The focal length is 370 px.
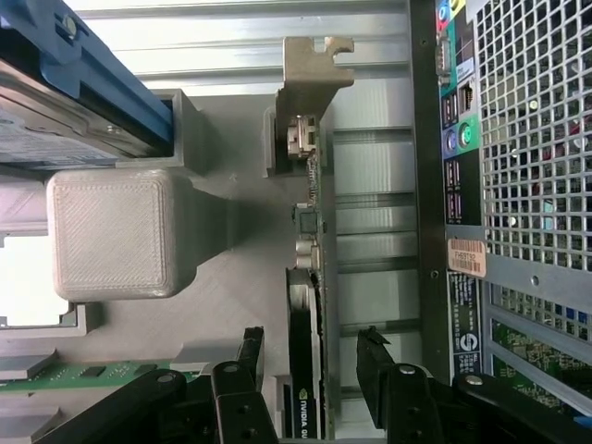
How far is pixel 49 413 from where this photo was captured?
0.214 meters

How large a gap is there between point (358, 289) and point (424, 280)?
4.0 centimetres

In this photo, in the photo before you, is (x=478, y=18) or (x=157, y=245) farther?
(x=478, y=18)

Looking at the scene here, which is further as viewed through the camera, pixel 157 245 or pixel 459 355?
pixel 459 355

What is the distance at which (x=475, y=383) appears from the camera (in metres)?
0.094

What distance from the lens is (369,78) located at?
0.224 m

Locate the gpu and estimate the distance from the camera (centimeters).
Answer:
[303,296], 14.6 centimeters

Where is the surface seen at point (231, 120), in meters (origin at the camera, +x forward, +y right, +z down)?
(0.216, -0.038, -0.063)

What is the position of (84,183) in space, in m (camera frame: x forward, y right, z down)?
(0.076, -0.044, -0.009)

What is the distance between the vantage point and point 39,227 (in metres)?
0.203

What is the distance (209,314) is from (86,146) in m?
0.115

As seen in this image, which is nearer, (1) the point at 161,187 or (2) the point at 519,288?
(1) the point at 161,187

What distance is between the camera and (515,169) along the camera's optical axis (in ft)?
0.476

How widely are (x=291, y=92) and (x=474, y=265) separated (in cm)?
13.0

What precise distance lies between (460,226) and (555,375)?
0.111m

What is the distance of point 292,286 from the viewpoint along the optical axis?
0.491 ft

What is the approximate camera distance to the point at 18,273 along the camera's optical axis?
7.79 inches

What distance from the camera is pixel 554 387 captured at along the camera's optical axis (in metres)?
0.152
